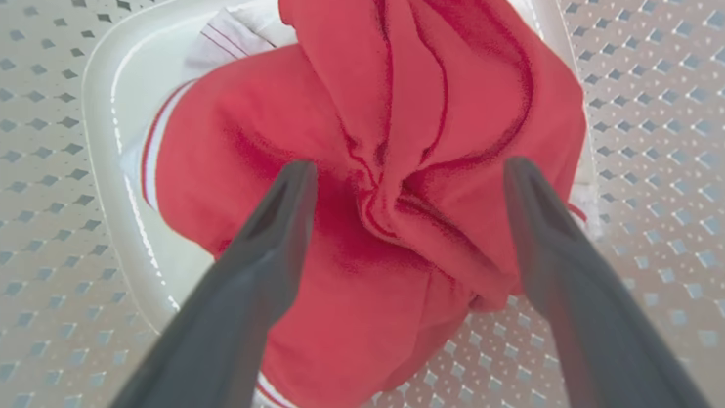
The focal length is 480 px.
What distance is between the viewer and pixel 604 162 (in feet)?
0.80

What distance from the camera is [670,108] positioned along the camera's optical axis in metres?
0.19

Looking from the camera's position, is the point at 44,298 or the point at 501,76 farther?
the point at 44,298

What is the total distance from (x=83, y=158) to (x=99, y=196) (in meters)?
0.02

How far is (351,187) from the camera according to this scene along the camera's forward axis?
0.15m

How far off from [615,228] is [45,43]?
278 mm

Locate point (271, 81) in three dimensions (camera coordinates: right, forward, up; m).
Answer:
(-0.028, 0.151, 0.038)

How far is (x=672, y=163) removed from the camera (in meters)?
0.20

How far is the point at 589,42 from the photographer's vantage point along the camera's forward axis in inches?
8.79

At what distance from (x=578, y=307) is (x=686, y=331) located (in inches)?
5.77

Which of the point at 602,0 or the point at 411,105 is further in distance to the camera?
the point at 602,0

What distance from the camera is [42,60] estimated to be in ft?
0.69

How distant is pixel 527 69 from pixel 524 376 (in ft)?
0.43

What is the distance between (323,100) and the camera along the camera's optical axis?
0.15 m

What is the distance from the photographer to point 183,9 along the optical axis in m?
0.25

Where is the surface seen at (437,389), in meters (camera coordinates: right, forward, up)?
(0.033, 0.220, -0.081)

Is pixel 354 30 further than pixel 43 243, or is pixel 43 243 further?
pixel 43 243

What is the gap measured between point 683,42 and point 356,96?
13.5 cm

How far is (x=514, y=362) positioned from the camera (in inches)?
8.55

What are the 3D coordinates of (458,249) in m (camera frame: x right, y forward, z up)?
(0.030, 0.153, -0.014)

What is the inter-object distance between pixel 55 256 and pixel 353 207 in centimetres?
14.1
